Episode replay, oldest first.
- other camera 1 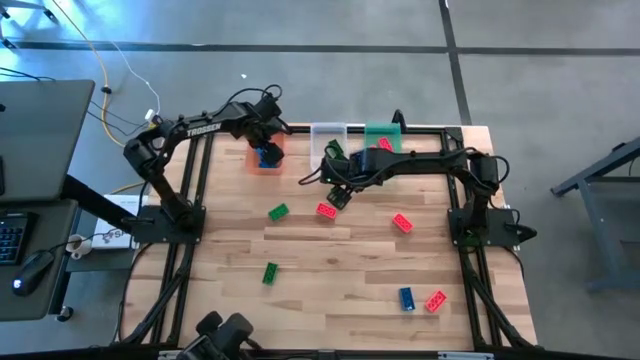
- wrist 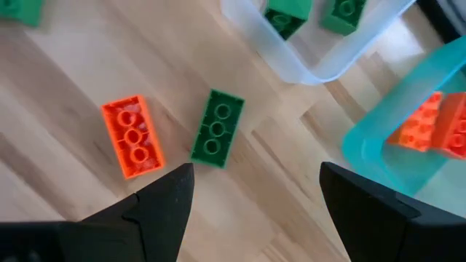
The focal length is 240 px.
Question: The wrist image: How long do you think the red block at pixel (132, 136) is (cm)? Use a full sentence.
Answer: Based on the photo, the length of the red block at pixel (132, 136) is estimated at 6.5 centimeters.

